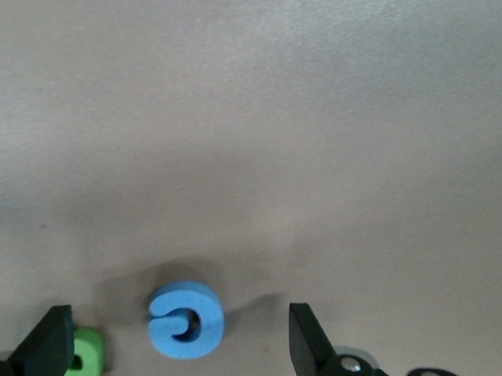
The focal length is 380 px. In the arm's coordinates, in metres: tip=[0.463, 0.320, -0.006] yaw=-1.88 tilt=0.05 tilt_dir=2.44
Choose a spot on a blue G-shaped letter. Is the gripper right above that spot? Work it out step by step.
Blue G-shaped letter: pixel (185, 309)
Spot straight below the gripper: (180, 312)
Gap right in the image ≈ 0.002 m
Gap up in the image ≈ 0.003 m
Image right, in the arm's axes = (cos(yaw), sin(yaw)) = (cos(-1.88), sin(-1.88)) = (-0.304, -0.953)
Image up, in the arm's axes = (-sin(yaw), cos(yaw)) = (0.953, -0.304)
Move = gap right × image right + gap up × image up = 0.002 × (-0.304, -0.953) + 0.003 × (0.953, -0.304) = (0.002, -0.003) m
New position = tip + move = (0.463, 0.320) + (0.002, -0.003) = (0.465, 0.317) m
Length of the move = √(0.002² + (-0.003)²) = 0.004 m
Lined up (within 0.02 m)? 0.004 < 0.02, so yes
